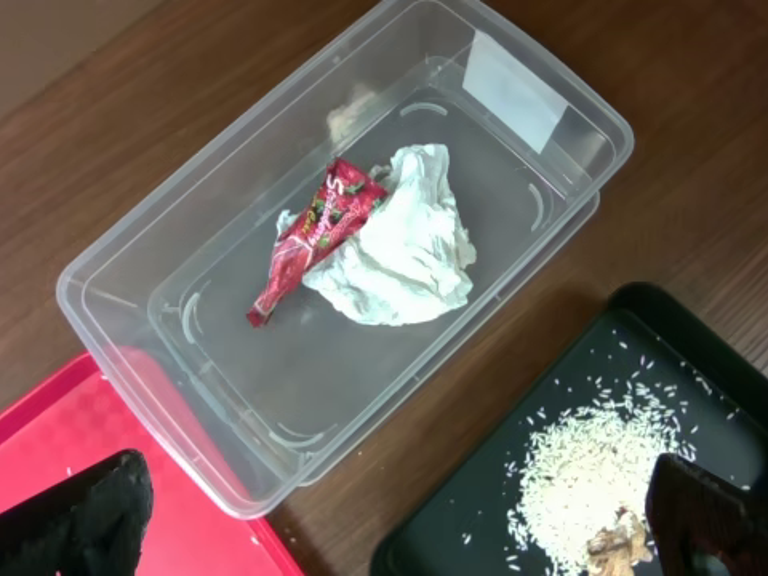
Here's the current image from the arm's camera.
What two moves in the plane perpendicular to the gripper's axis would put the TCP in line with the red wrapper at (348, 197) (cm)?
3.9 centimeters left, 2.7 centimeters down
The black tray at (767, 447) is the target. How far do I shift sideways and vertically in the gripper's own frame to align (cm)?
25.8 centimeters right, 18.1 centimeters down
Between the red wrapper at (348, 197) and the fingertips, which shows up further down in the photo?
The fingertips
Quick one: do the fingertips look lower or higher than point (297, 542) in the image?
Higher
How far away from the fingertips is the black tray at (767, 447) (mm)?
Roughly 380 millimeters
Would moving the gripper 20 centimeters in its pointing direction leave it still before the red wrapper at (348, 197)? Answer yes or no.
Yes
